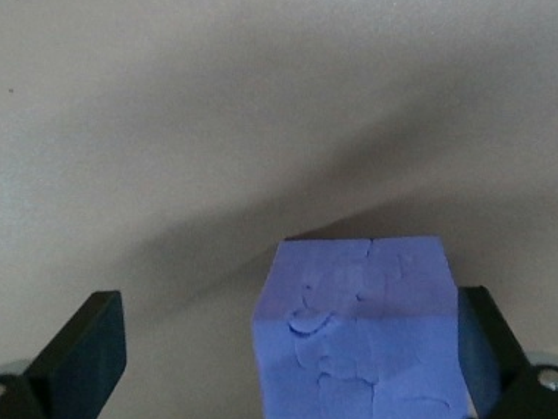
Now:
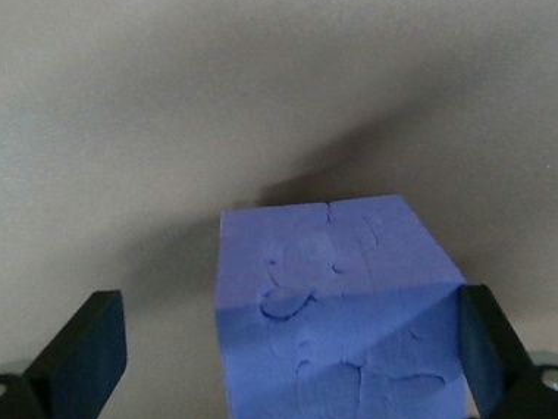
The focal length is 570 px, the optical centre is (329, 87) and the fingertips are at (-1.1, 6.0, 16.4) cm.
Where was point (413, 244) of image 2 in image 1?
[432, 281]
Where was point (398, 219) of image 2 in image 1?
[427, 259]
